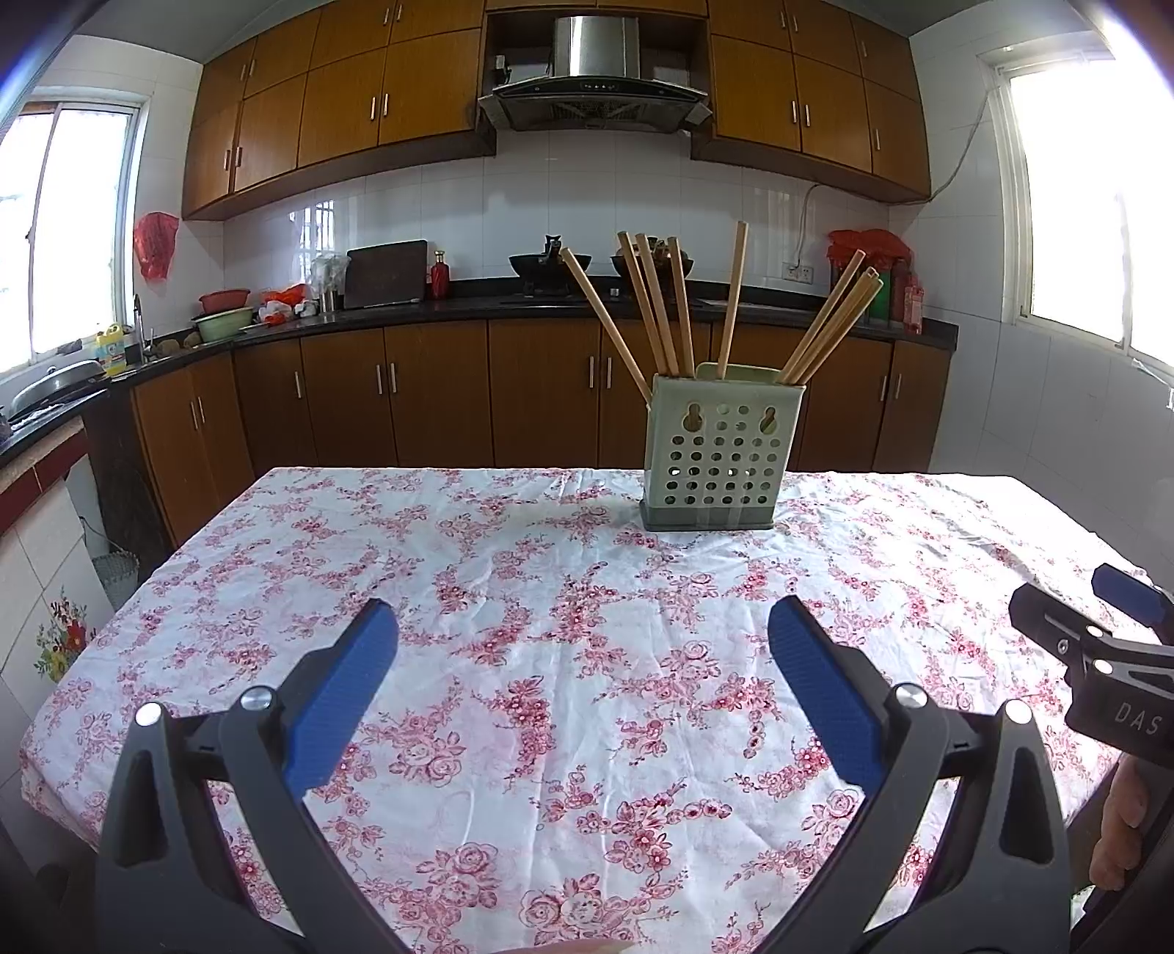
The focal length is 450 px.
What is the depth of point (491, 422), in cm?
154.4
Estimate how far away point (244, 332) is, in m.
1.53
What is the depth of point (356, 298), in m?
1.77
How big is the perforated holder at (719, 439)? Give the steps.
Actual size: about 15.2 cm
Edges: (715, 528), (730, 365)
Apparent size = sqrt((730 - 715)^2 + (528 - 365)^2) = 164 px
